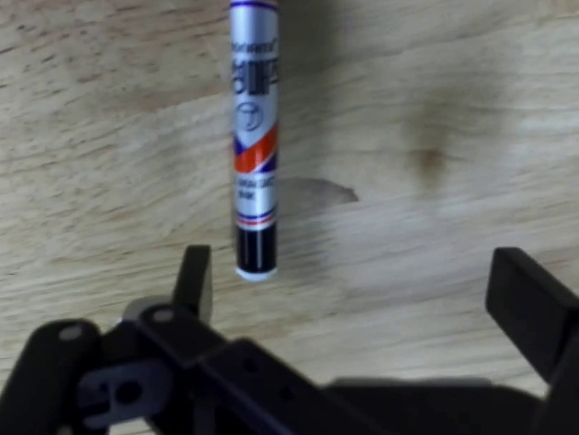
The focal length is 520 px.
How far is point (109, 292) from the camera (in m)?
0.221
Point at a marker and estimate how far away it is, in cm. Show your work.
Position in the image: (256, 77)
Endpoints: (234, 111), (276, 111)
Size in pixels = 276 − 234 = 42 px
Real size ≈ 1.3 cm
Depth = focal length × real size ÷ size in pixels = 520 × 1.3 ÷ 42 = 16.1 cm
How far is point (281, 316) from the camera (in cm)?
22.3
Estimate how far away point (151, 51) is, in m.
0.176
